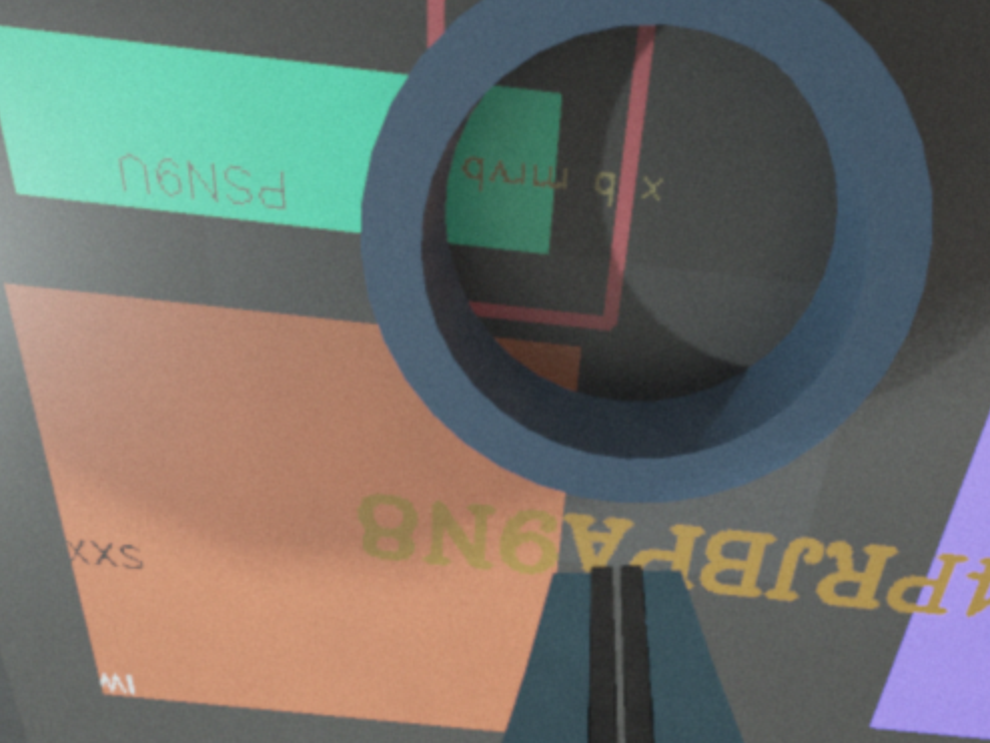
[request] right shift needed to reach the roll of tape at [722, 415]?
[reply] Yes
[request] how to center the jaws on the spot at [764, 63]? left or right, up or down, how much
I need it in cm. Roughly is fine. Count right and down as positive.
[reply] [3, -4]
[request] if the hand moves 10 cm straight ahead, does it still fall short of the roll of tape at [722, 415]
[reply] No
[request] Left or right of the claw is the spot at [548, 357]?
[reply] left
